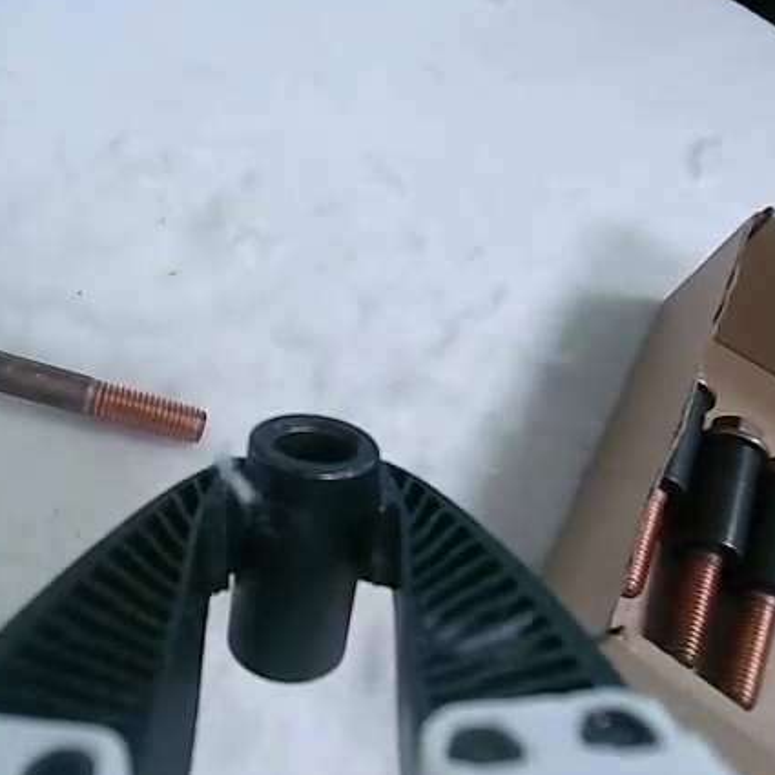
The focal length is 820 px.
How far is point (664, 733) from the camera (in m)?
0.076
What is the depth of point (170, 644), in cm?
9.1
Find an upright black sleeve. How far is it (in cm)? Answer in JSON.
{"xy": [301, 564], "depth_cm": 12.3}
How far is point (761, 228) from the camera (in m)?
0.237
